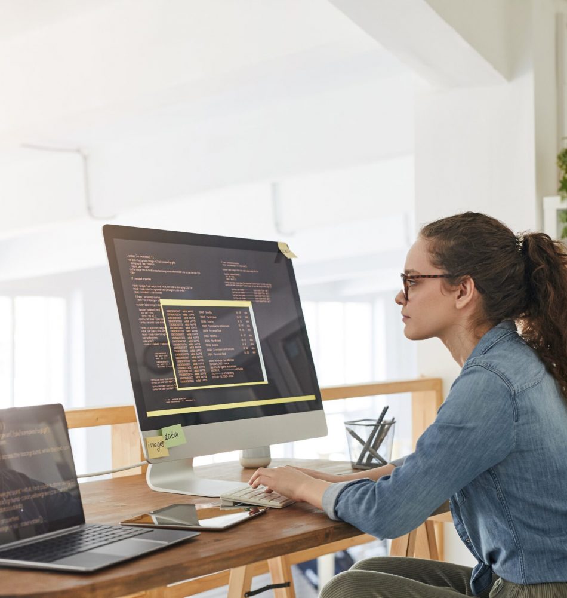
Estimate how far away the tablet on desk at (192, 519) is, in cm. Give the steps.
Opposite edges: (122, 524), (266, 510)
Real size ≈ 22.7 cm
Size in pixels = √((266 − 122)² + (524 − 510)²) = 145 px
Focal length ≈ 780 px
Depth = focal length × real size ÷ size in pixels = 780 × 22.7 ÷ 145 = 122.1 cm
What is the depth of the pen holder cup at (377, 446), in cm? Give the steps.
Opposite edges: (344, 424), (395, 424)
Real size ≈ 11.4 cm
Size in pixels = 395 − 344 = 51 px
Depth = focal length × real size ÷ size in pixels = 780 × 11.4 ÷ 51 = 174.4 cm
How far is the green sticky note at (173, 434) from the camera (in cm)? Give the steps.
Opposite edges: (163, 438), (184, 433)
Real size ≈ 4.1 cm
Size in pixels = √((184 − 163)² + (438 − 433)²) = 22 px
Depth = focal length × real size ÷ size in pixels = 780 × 4.1 ÷ 22 = 145.4 cm
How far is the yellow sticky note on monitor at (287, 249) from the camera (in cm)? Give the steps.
Opposite edges: (279, 241), (292, 259)
Real size ≈ 5.2 cm
Size in pixels = √((292 − 279)² + (259 − 241)²) = 22 px
Depth = focal length × real size ÷ size in pixels = 780 × 5.2 ÷ 22 = 184.4 cm
